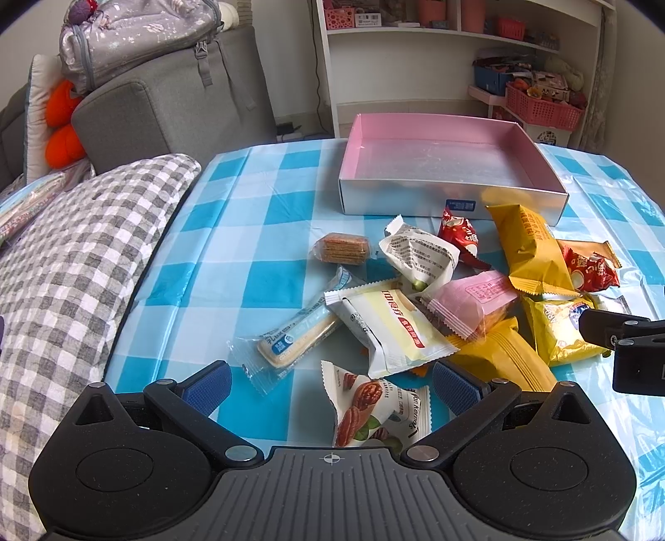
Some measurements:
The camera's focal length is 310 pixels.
Q: How far into the scene is the spot at column 267, row 259, counting from the camera, in millimetres? Just the number.
A: 304
Q: What's the camera depth reading for the spot at column 284, row 492, in millimetres? Just the number.
A: 49
Q: Estimate the camera's range to the spot at column 79, row 163. Measure in millimetres. Just the number.
A: 415
